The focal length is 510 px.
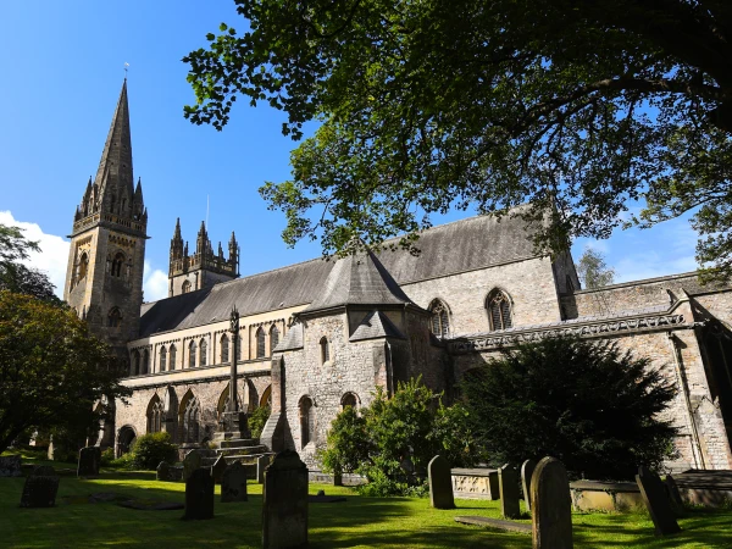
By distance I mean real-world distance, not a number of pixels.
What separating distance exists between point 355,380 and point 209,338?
23.7 metres

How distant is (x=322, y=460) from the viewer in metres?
17.2

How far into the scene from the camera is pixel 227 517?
9562 millimetres

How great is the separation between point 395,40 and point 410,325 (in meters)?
14.5

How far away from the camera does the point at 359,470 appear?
50.4 feet

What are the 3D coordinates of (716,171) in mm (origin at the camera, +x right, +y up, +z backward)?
(7667, 2253, -11211)

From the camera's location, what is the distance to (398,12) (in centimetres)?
838

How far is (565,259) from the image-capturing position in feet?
93.6

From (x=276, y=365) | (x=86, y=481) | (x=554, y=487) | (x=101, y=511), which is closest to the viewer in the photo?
(x=554, y=487)

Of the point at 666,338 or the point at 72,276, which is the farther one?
the point at 72,276

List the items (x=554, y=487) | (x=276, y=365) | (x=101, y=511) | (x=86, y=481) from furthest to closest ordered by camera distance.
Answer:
(x=276, y=365) → (x=86, y=481) → (x=101, y=511) → (x=554, y=487)

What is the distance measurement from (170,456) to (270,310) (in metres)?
13.4

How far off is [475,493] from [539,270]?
16271 millimetres

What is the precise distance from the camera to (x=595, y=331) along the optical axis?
20391 millimetres

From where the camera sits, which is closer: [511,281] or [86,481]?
[86,481]

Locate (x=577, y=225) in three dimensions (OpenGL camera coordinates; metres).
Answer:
(4.78, 1.12, -11.59)

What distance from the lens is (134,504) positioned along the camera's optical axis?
11273 mm

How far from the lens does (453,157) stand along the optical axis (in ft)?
33.2

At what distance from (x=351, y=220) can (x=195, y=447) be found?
17443 mm

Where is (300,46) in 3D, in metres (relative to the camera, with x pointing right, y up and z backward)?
(-0.88, 3.06, -6.89)

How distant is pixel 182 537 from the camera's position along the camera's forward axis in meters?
7.70

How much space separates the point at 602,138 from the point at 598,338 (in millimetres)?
11935

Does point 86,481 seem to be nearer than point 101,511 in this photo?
No
